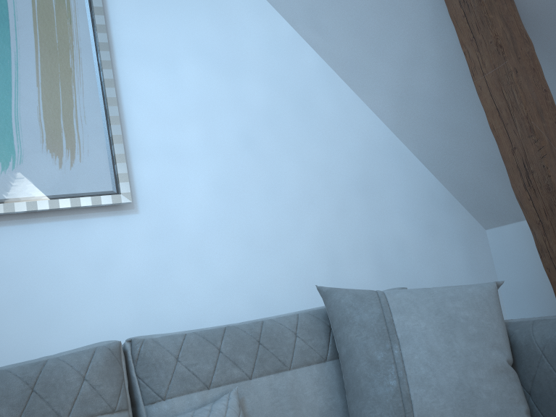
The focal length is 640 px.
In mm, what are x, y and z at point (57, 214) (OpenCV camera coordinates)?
(-758, 20, 2177)

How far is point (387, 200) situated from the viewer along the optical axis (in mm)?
2891

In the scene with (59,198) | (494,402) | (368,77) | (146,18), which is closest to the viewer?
(494,402)

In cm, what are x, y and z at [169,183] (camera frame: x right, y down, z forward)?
(-41, -10, 240)

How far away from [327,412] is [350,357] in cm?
16

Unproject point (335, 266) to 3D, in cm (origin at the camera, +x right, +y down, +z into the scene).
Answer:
(24, 24, 268)

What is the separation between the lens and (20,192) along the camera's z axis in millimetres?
2101

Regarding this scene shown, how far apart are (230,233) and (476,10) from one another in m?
1.17

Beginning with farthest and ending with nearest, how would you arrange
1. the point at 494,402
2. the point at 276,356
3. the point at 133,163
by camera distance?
1. the point at 133,163
2. the point at 276,356
3. the point at 494,402

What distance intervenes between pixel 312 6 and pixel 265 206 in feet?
2.85

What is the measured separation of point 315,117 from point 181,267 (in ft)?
3.02

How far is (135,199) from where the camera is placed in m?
2.32

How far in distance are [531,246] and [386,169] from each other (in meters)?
0.73

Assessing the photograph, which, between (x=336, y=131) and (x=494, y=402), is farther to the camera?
(x=336, y=131)

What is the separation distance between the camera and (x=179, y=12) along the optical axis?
2.59 m

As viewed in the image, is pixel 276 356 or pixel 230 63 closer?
pixel 276 356

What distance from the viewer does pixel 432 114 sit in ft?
9.12

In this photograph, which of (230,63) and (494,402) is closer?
(494,402)

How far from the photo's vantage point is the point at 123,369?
159 cm

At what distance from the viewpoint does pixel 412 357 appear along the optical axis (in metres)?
1.63

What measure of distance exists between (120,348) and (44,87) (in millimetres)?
1077

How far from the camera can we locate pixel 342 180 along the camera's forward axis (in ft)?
9.17

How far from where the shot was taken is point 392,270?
9.24 ft
